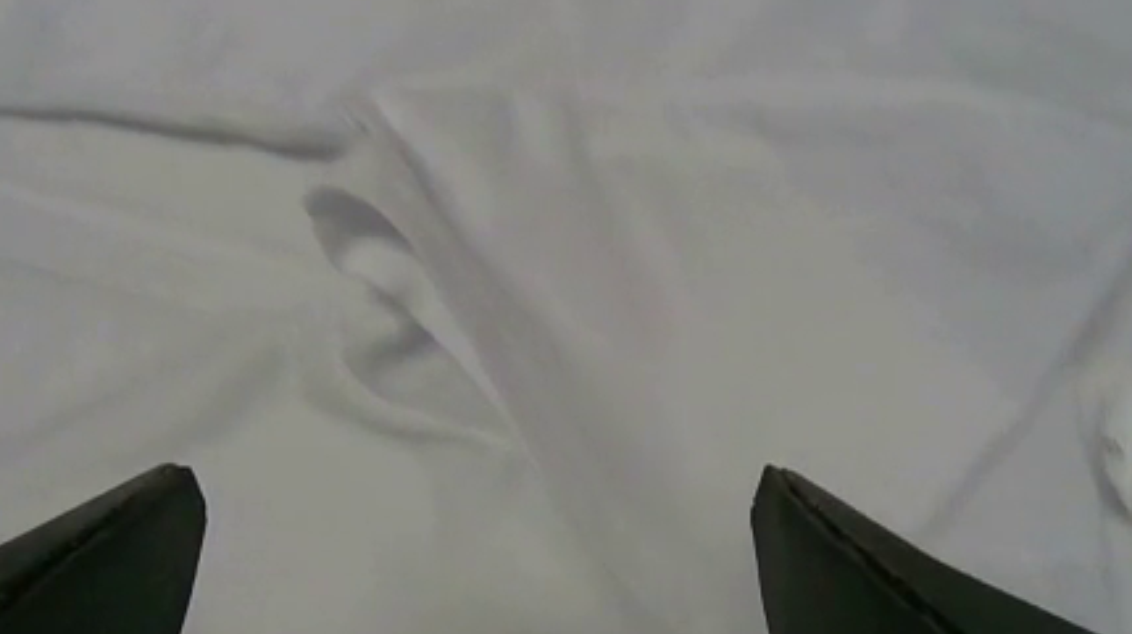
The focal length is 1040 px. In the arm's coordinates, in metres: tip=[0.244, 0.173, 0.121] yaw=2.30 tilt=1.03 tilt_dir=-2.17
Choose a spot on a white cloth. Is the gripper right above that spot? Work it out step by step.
White cloth: pixel (709, 153)
Spot straight below the gripper: (660, 489)
Offset right in the image ≈ 0.013 m
Offset up in the image ≈ 0.081 m
Image right, in the arm's axes = (cos(yaw), sin(yaw)) = (cos(2.30), sin(2.30)) = (-0.666, 0.746)
Image up, in the arm's axes = (-sin(yaw), cos(yaw)) = (-0.746, -0.666)
Move = offset right × image right + offset up × image up = 0.013 × (-0.666, 0.746) + 0.081 × (-0.746, -0.666) = (-0.069, -0.044) m
Target = tip + move = (0.244, 0.173) + (-0.069, -0.044) = (0.175, 0.129) m
Length of the move = √((-0.069)² + (-0.044)²) = 0.082 m
Lined up (within 0.02 m)? 0.082 ≥ 0.02, so no
